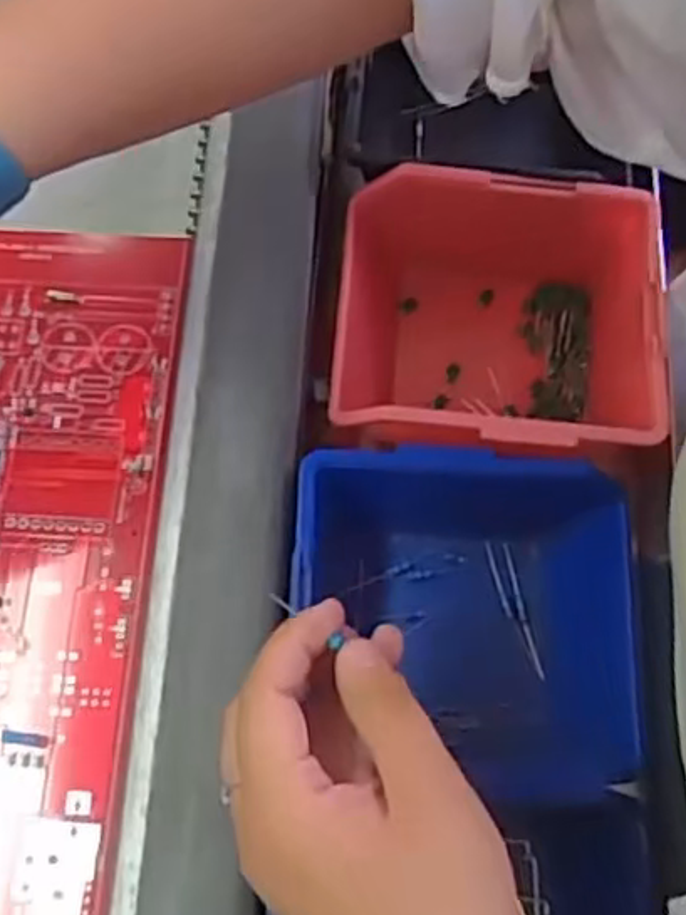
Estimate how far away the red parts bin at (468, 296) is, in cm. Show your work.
Endpoints: (336, 313), (666, 313)
Actual size ≈ 14.3 cm
Apparent size = 666 - 336 = 330 px
Focal length ≈ 1000 px
Depth = focal length × actual size / apparent size = 1000 × 14.3 / 330 = 43.3 cm
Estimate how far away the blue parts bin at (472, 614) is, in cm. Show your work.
Endpoints: (488, 451), (490, 800)
Actual size ≈ 13.8 cm
Apparent size = √((490 - 488)² + (800 - 451)²) = 349 px
Depth = focal length × actual size / apparent size = 1000 × 13.8 / 349 = 39.5 cm
